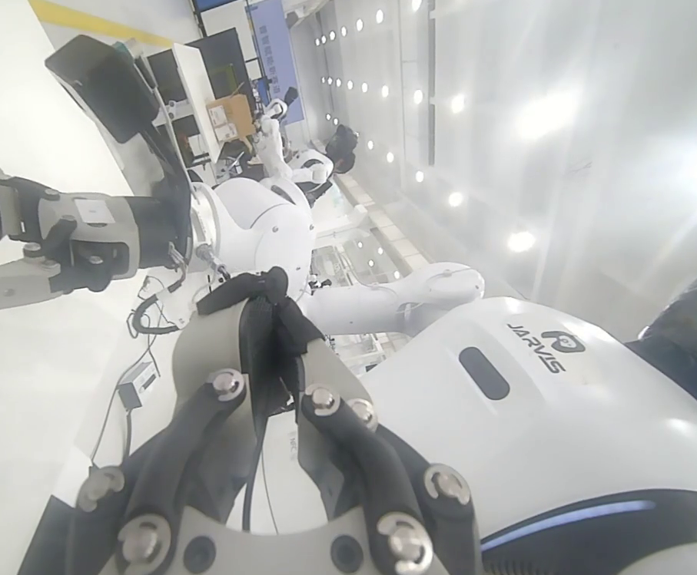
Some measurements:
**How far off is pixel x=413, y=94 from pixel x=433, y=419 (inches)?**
257.7 in.

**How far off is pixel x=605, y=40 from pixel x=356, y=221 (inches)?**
150.5 in.

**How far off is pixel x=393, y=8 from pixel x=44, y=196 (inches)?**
279.1 in.

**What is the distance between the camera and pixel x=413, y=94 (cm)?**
603.6 cm.

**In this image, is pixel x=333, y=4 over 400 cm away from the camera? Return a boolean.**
True

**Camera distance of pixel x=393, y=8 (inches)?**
230.9 in.

